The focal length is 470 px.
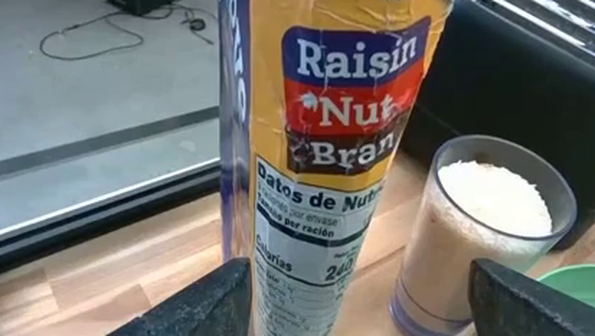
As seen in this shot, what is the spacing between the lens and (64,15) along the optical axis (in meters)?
2.235

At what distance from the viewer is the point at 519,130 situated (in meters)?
0.400

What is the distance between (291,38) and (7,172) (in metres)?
1.710

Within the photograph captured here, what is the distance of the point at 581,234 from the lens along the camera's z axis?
42.5cm

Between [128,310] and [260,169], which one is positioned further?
[128,310]

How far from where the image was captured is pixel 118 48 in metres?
2.093

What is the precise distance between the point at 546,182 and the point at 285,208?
24.2 cm

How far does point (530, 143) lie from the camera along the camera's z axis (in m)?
0.397

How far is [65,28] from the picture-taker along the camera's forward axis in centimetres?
216.0

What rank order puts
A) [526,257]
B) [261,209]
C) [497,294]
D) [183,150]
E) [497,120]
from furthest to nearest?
[183,150] > [497,120] > [526,257] > [261,209] > [497,294]

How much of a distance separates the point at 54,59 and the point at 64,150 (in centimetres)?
57.3

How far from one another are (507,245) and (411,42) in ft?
0.660

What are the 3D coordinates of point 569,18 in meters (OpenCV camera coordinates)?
(0.256, -0.140, 0.432)

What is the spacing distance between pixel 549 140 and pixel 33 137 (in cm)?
168.9

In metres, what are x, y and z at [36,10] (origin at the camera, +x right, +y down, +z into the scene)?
(-1.191, -0.716, 2.228)

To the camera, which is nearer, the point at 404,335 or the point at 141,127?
the point at 404,335

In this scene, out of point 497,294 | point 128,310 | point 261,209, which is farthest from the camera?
point 128,310

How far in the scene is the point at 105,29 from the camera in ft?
7.186

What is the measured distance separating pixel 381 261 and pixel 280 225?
0.309m

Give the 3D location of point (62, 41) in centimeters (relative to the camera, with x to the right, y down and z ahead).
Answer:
(-100.9, -54.3, 208.6)

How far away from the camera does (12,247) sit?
0.345m

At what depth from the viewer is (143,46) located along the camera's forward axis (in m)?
2.125

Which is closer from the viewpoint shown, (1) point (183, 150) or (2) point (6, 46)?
(1) point (183, 150)
